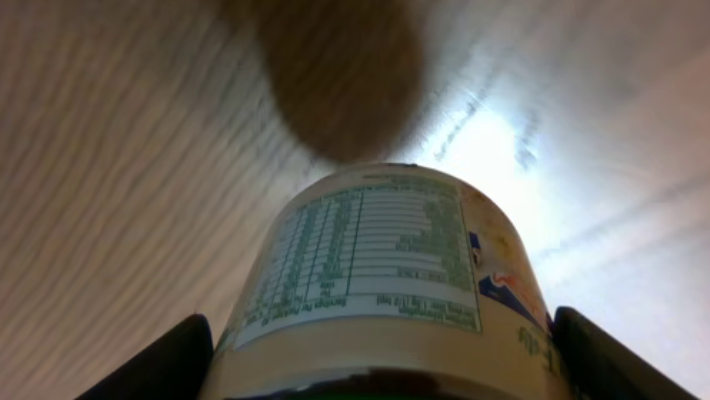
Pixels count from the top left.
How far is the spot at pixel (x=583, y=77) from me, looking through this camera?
134 millimetres
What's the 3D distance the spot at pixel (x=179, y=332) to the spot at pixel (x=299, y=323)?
24 millimetres
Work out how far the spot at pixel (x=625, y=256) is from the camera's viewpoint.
187 millimetres
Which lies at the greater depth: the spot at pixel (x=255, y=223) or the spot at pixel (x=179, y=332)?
The spot at pixel (x=255, y=223)
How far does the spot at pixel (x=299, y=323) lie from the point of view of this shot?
72 millimetres
